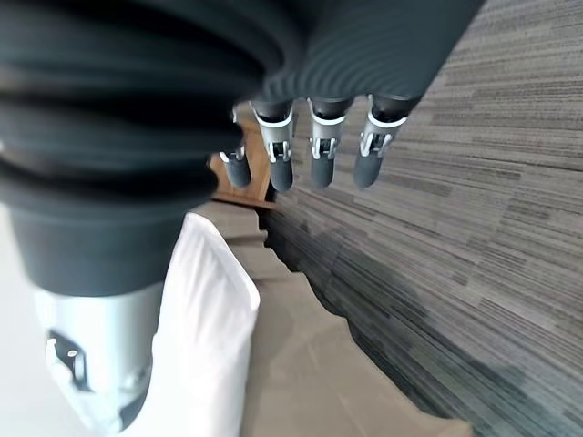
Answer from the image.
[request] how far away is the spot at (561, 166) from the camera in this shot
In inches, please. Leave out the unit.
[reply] 23.2
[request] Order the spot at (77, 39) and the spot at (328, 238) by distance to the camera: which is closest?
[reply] spot at (77, 39)
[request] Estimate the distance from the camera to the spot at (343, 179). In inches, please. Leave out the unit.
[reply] 42.4
